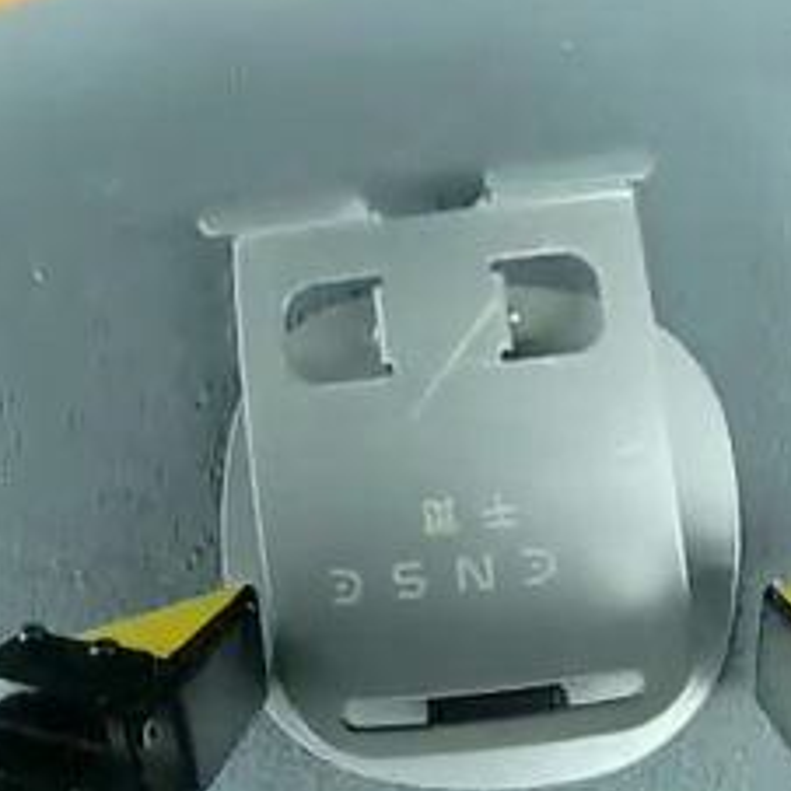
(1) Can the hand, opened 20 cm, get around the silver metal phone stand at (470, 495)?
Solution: yes
